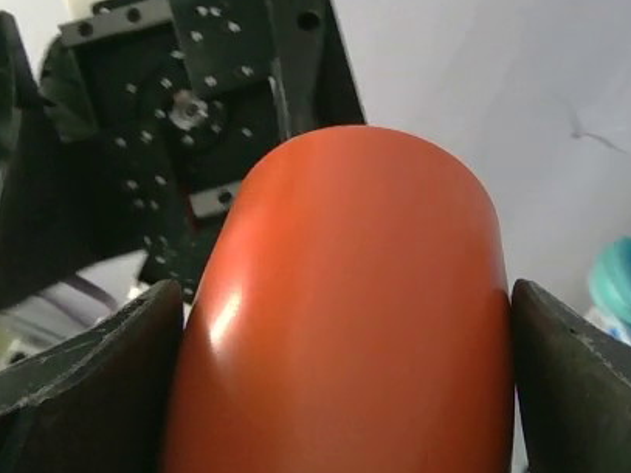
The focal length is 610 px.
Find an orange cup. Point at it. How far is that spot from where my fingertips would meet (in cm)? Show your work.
Where the fingertips would meet: at (350, 292), depth ~ 14.9 cm
Orange cup: at (340, 430), depth ~ 9.8 cm
Forward = object depth - fingertip depth = 9.8 - 14.9 = -5.1 cm
Right of the fingertips ~ 0.0 cm
Down from the fingertips ~ 1.6 cm
Straight-line distance = sqrt(forward**2 + right**2 + down**2) = sqrt((-5.1)**2 + 0.0**2 + 1.6**2) = 5.3 cm
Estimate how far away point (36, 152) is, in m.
0.207
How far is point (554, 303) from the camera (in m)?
0.124
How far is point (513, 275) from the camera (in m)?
0.766
